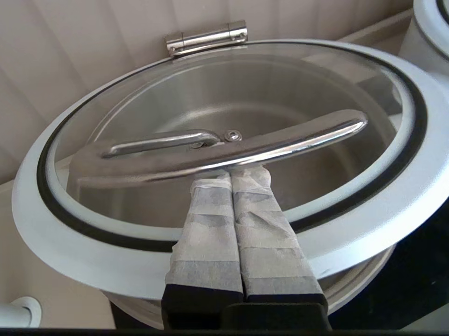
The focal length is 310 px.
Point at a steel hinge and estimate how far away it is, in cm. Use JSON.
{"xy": [185, 43], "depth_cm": 41.7}
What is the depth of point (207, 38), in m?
0.415
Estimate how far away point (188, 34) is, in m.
0.423
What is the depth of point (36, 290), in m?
0.375
